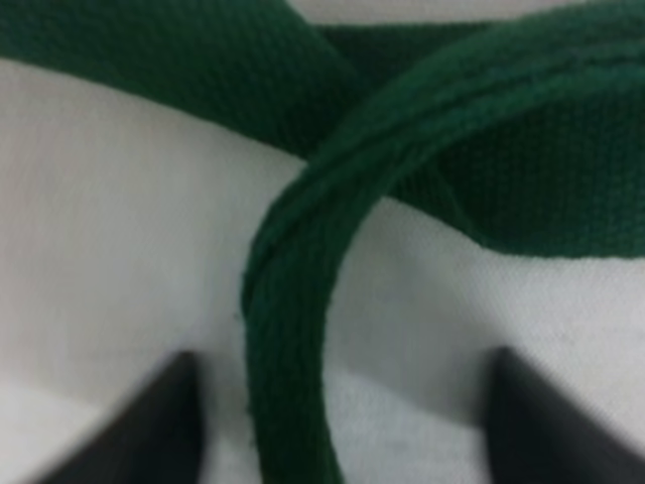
Where along the depth axis is the surface at <460, 306>, counting from the camera?
=> 11.4 centimeters
The surface at <168, 232> is how far from the camera?
=> 11.0 centimeters
Please tell me the depth of the surface at <432, 363> as seen from the camera.
=> 11.7 centimeters
Now find how far the surface at <331, 20> is from the surface at <432, 363>.
=> 6.4 centimeters
Depth reading at the surface at <442, 239>?
=> 11.0 centimeters
